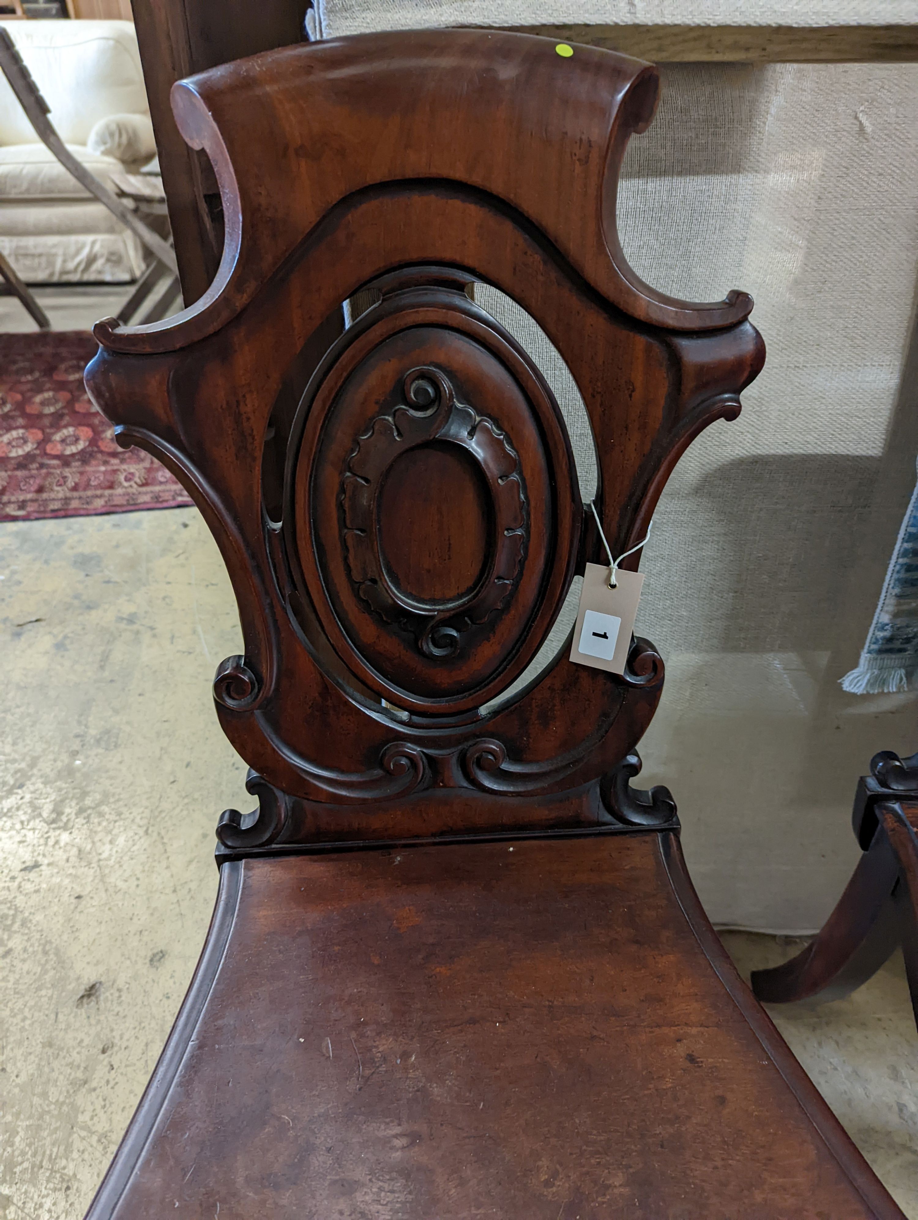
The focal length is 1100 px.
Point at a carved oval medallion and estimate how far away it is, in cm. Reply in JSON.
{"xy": [432, 506], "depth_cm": 65.9}
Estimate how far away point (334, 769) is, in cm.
72.7
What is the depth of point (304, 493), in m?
0.657
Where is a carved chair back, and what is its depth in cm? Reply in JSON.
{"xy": [422, 427], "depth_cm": 63.7}
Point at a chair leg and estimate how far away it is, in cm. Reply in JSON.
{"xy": [844, 936], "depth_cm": 83.9}
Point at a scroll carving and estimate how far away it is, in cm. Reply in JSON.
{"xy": [362, 498], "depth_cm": 65.3}
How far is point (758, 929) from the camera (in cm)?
112.7
